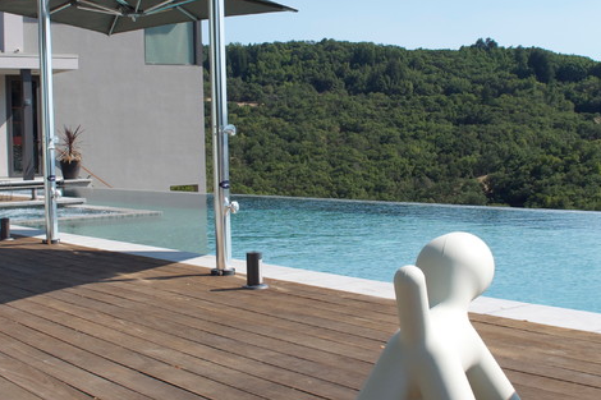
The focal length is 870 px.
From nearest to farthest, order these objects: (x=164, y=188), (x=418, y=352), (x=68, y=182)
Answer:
(x=418, y=352) < (x=68, y=182) < (x=164, y=188)

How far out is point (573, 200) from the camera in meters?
17.5

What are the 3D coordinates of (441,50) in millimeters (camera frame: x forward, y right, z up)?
(30490, 5027, 5328)

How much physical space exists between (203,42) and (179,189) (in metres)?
4.18

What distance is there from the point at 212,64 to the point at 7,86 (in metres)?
15.8

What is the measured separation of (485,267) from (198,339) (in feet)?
7.01

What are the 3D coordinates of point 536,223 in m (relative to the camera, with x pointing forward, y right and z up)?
(10.69, 2.90, -0.27)

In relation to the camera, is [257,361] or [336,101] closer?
[257,361]

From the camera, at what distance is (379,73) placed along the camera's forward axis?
29.3 meters

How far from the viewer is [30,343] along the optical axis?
460cm

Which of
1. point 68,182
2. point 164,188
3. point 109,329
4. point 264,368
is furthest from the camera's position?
point 164,188

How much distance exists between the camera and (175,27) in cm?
2258

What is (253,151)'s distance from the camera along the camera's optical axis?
2540 centimetres

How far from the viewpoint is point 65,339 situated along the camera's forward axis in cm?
467

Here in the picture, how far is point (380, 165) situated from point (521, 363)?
19573mm

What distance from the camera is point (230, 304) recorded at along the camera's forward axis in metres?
5.50

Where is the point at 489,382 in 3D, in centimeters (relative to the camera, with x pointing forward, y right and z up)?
(279, 60, -58)

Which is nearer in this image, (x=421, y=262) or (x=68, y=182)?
(x=421, y=262)

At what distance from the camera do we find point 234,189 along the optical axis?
24022 mm

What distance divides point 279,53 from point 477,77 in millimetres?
7348

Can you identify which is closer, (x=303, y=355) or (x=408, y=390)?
(x=408, y=390)

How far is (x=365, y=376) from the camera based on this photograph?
3789mm

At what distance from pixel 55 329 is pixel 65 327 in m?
0.06
